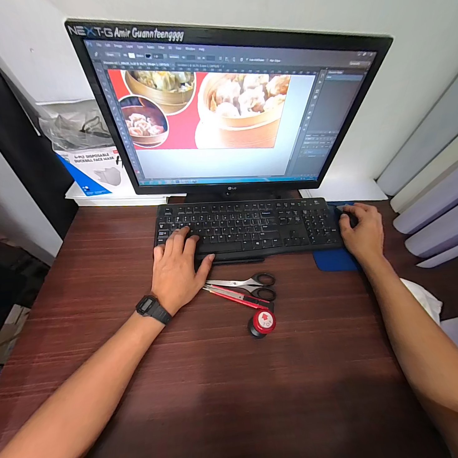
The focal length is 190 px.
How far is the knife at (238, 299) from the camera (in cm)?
38.7
